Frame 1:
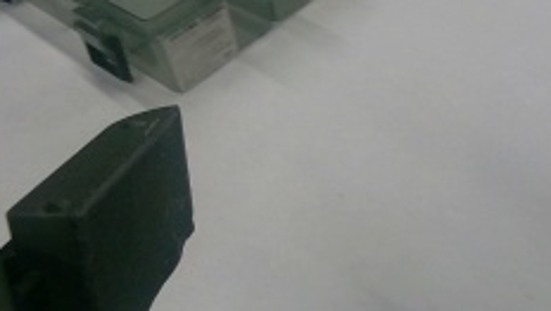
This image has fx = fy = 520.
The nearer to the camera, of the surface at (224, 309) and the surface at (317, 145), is the surface at (224, 309).
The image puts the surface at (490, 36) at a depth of 234 mm.
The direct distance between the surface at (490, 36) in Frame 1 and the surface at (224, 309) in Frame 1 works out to 171 mm.
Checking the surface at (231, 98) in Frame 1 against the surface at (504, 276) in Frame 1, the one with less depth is the surface at (504, 276) in Frame 1.
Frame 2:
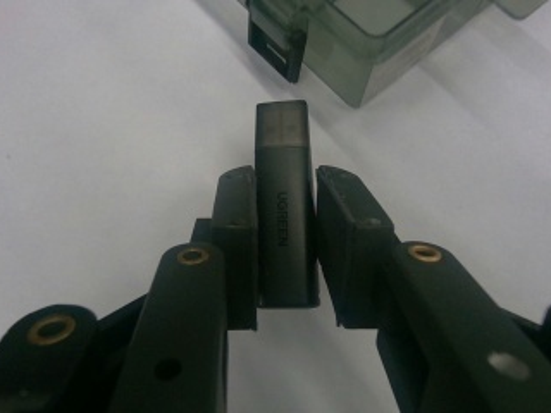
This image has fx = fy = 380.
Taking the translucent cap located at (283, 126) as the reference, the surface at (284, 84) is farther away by 46 mm.
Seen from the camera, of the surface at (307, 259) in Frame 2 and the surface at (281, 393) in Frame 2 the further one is the surface at (281, 393) in Frame 2.
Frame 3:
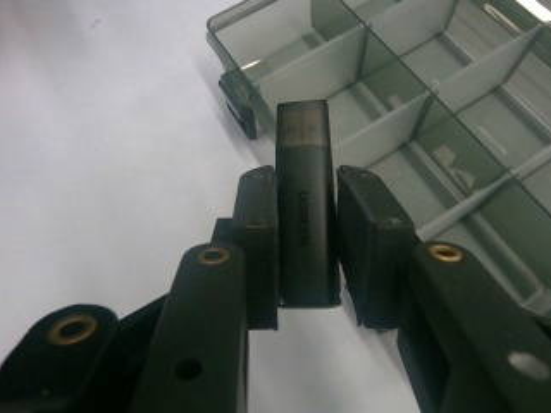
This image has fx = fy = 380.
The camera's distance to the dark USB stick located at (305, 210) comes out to 97 mm.
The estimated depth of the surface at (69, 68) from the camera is 244 mm.
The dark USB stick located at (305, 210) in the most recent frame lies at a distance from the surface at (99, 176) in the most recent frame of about 158 mm.
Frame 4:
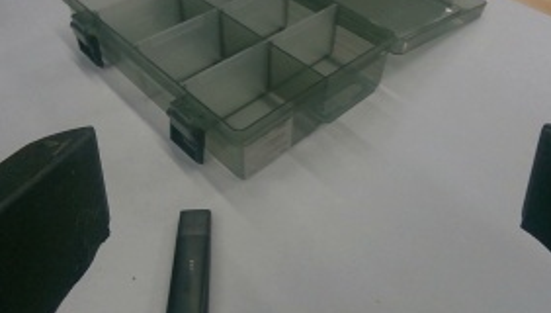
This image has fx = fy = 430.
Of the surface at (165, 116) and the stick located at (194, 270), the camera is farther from the surface at (165, 116).
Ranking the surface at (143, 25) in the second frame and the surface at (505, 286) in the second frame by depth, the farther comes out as the surface at (143, 25) in the second frame.
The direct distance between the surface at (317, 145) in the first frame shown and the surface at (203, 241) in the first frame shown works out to 58 mm.
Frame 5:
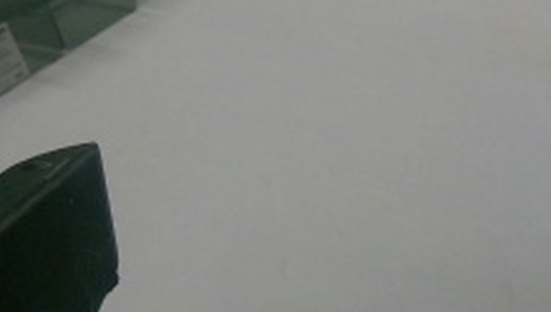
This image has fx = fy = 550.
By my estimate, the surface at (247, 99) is 262 mm from the camera.
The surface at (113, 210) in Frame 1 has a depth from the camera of 76 mm.
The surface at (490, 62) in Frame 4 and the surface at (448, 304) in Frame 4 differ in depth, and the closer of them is the surface at (448, 304) in Frame 4.
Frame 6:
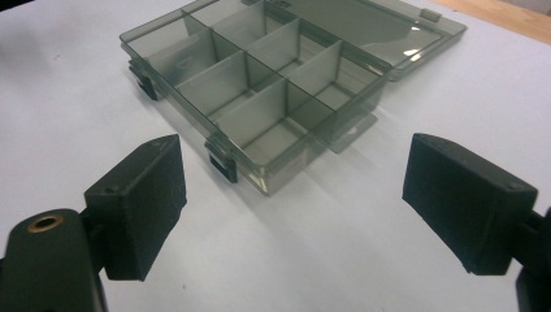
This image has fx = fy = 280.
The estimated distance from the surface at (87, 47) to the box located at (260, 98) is 243 mm.
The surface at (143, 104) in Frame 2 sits 153 mm from the camera.
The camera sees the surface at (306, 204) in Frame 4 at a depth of 229 mm.
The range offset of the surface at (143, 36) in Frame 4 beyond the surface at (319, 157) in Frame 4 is 54 mm.
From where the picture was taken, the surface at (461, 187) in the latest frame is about 76 mm away.
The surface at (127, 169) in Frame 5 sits 233 mm from the camera.
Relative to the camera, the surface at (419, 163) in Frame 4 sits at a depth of 248 mm.
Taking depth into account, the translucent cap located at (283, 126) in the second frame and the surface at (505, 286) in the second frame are 91 mm apart.
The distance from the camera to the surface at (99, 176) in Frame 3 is 212 mm.
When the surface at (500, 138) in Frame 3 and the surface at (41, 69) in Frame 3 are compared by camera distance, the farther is the surface at (41, 69) in Frame 3.
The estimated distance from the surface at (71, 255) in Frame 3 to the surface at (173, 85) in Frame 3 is 114 mm.
